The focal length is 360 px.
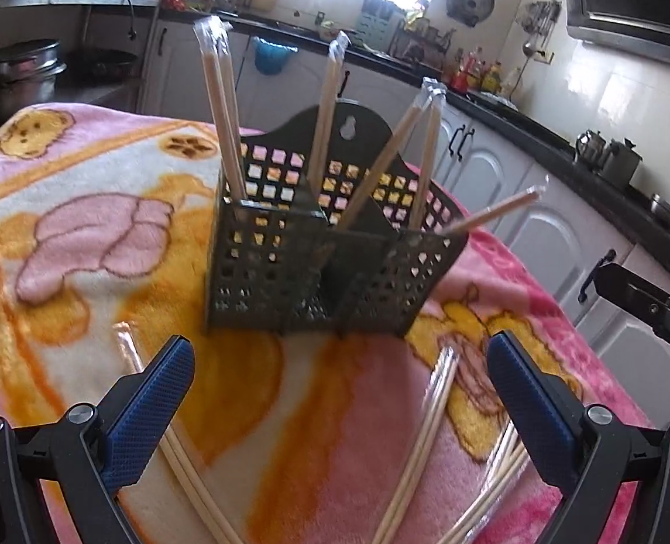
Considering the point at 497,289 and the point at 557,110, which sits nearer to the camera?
the point at 497,289

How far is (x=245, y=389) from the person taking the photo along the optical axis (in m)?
0.22

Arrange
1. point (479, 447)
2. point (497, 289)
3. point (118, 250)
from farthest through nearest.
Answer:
point (497, 289)
point (118, 250)
point (479, 447)

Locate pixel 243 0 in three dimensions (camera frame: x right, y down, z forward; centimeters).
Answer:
(-49.6, -144.1, 148.7)

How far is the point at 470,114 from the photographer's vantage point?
1.11 metres

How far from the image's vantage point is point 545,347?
1.218ft

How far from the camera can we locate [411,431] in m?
0.23

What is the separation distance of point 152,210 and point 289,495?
28.9cm

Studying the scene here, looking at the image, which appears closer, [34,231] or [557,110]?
[34,231]

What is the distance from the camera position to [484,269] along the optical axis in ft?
1.55

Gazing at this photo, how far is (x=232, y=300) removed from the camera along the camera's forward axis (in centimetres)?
23.6

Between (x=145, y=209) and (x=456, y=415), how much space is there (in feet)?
1.12

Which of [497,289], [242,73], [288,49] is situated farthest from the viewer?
[242,73]

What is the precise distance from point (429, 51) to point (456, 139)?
0.90 metres

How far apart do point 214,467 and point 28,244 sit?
242 millimetres

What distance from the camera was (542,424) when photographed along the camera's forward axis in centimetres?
7.4

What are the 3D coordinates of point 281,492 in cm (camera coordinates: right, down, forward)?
(-3.0, 12.4, 17.4)

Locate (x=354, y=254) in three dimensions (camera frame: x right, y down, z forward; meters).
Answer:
(0.013, -0.011, 0.238)

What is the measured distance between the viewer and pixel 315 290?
0.25m

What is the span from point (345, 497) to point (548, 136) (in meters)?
1.35

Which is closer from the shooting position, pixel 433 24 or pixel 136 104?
pixel 136 104

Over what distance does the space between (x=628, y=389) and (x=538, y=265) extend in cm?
37.3

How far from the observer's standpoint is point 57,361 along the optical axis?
0.574 ft
